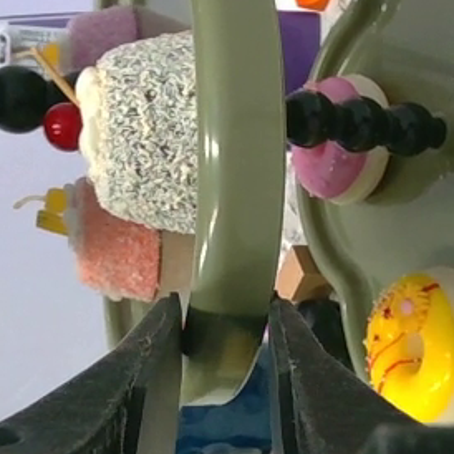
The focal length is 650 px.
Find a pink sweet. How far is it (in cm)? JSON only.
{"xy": [118, 252], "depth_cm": 24.0}
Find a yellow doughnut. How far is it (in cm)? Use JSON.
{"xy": [434, 338], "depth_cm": 25.3}
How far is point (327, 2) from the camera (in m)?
0.41
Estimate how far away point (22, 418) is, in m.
0.08
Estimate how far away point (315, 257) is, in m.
0.38
